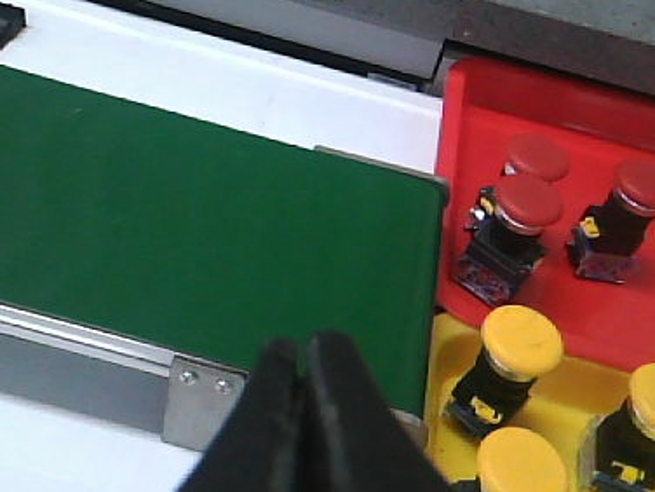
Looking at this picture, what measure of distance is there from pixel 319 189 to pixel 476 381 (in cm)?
12.4

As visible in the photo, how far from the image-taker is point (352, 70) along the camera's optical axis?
0.647 m

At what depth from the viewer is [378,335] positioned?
0.399m

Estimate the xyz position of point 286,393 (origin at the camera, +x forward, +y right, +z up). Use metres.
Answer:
(0.096, -0.005, -0.016)

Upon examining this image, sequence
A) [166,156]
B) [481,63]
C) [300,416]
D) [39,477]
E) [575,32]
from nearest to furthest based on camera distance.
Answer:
[300,416], [39,477], [166,156], [575,32], [481,63]

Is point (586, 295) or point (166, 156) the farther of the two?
point (586, 295)

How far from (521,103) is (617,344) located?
0.203 metres

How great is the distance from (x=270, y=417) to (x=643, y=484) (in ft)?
1.224

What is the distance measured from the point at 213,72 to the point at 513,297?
0.872ft

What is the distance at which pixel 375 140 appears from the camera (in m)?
0.595

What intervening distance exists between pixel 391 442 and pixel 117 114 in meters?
0.400

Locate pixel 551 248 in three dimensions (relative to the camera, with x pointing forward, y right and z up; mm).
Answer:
(554, 142, -1)

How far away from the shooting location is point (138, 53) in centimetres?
61.0

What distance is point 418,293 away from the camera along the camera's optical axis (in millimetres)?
420

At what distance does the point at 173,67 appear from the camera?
60.7cm

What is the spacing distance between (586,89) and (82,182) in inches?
14.68

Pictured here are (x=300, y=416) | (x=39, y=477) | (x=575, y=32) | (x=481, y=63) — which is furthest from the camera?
(x=481, y=63)

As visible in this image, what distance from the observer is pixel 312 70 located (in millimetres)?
634

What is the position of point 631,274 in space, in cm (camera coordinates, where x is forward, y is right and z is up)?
(55.3, 19.1, -1.7)

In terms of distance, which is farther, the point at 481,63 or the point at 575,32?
the point at 481,63

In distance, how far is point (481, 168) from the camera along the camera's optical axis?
1.944ft

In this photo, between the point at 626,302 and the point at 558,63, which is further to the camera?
the point at 558,63

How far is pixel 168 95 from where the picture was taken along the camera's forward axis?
586 millimetres
